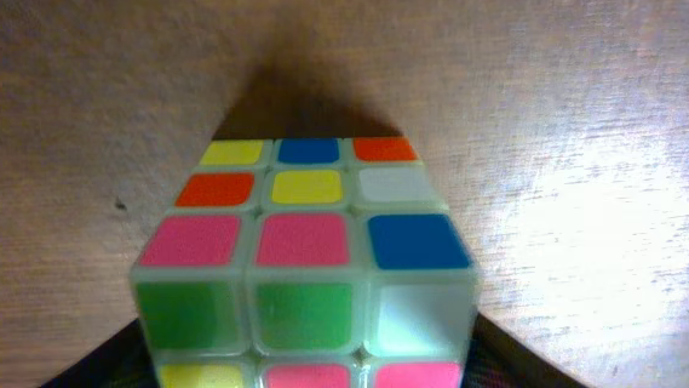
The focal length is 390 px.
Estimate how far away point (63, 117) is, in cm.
11.1
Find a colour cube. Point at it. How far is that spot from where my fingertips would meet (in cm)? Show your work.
Where the fingertips would meet: at (310, 310), depth ≈ 9.5 cm
Colour cube: at (303, 270), depth ≈ 6.1 cm
Forward = object depth - fingertip depth = 6.1 - 9.5 = -3.4 cm
Right of the fingertips ≈ -0.1 cm
Down from the fingertips ≈ -1.8 cm
Distance = √(forward² + right² + down²) = √((-3.4)² + (-0.1)² + (-1.8)²) = 3.8 cm
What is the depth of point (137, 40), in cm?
10.2
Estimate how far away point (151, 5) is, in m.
0.098
